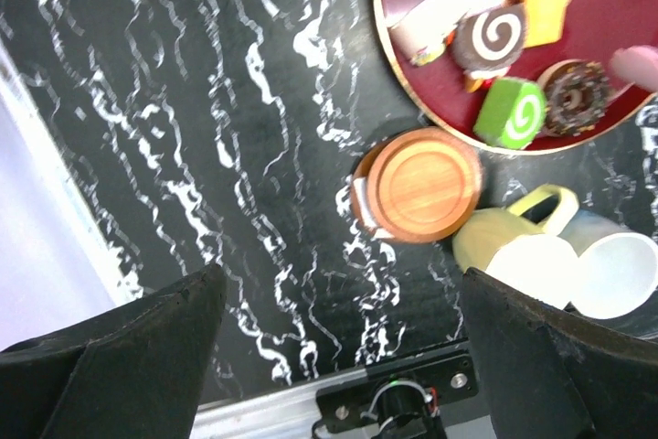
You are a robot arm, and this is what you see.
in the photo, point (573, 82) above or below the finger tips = Above.
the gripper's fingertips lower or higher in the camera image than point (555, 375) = Higher.
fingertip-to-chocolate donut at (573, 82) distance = 31.9 centimeters.
